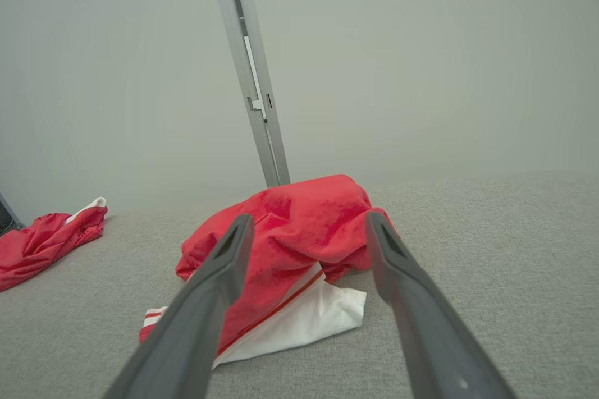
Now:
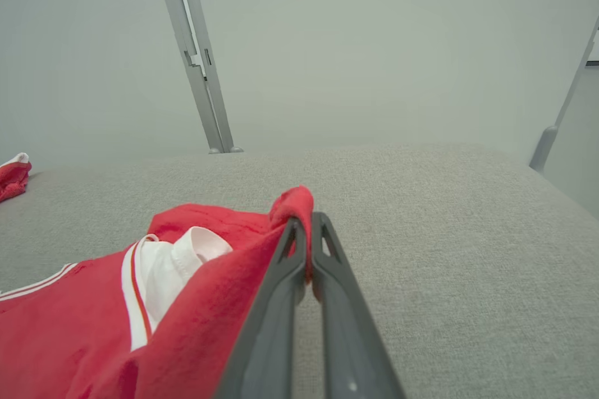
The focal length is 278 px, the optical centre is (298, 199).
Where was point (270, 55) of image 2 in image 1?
[329, 95]
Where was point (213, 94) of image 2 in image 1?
[272, 136]
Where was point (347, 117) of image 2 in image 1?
[409, 151]
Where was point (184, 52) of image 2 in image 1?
[247, 98]
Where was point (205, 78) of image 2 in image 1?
[265, 120]
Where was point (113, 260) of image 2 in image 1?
hidden
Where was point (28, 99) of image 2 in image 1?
[104, 148]
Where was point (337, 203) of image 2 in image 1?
[439, 248]
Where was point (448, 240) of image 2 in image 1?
[598, 294]
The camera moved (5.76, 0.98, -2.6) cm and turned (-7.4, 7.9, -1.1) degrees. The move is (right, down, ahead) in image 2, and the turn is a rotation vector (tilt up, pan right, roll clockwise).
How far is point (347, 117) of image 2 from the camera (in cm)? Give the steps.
Same point in image 1: (409, 151)
Lens distortion: small
Corrected for the turn = (409, 151) rotated by (7.4, -7.9, 1.1) degrees = (370, 118)
Parallax in x = 370 - 347 = 23 px
Pixels from centre = 370 - 298 = 72 px
Depth = (focal length · move right - pixels from centre · move ahead) / parallax = (278 · 5.76 - 72 · (-2.6)) / 23 = (1601.28 - (-187.2)) / 23 = 1788.48 / 23 = 77.8 cm
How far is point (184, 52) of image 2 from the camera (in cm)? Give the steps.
Same point in image 1: (247, 98)
Lens distortion: small
Corrected for the turn = (247, 98) rotated by (7.4, -7.9, 1.1) degrees = (204, 49)
Parallax in x = 204 - 184 = 20 px
Pixels from centre = 204 - 298 = -94 px
Depth = (focal length · move right - pixels from centre · move ahead) / parallax = (278 · 5.76 - (-94) · (-2.6)) / 20 = (1601.28 - 244.4) / 20 = 1356.88 / 20 = 67.8 cm
